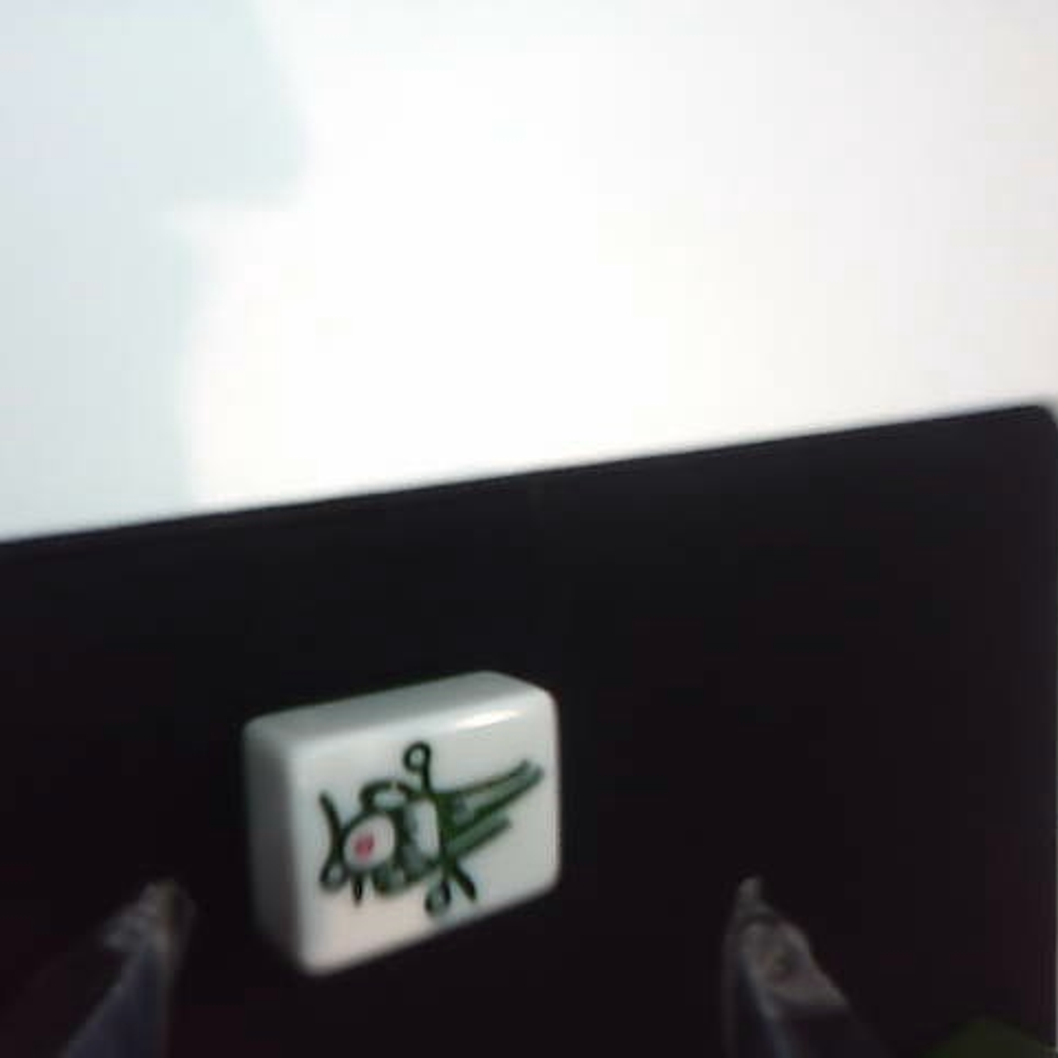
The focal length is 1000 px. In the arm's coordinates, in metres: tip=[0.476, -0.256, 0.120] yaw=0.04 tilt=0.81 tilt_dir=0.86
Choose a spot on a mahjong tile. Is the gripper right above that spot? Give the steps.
Mahjong tile: pixel (406, 818)
Going straight down, the gripper lands at: (253, 817)
Offset right in the image ≈ 0.021 m
Offset up in the image ≈ -0.001 m
Image right, in the arm's axes = (cos(yaw), sin(yaw)) = (cos(0.04), sin(0.04)) = (0.999, 0.040)
Image up, in the arm's axes = (-sin(yaw), cos(yaw)) = (-0.040, 0.999)
Move = offset right × image right + offset up × image up = 0.021 × (0.999, 0.040) + (-0.001) × (-0.040, 0.999) = (0.021, 0.000) m
Target = tip + move = (0.476, -0.256) + (0.021, 0.000) = (0.497, -0.256) m
Length of the move = √(0.021² + 0.000²) = 0.021 m
Lined up (within 0.02 m)? 0.021 ≥ 0.02, so no
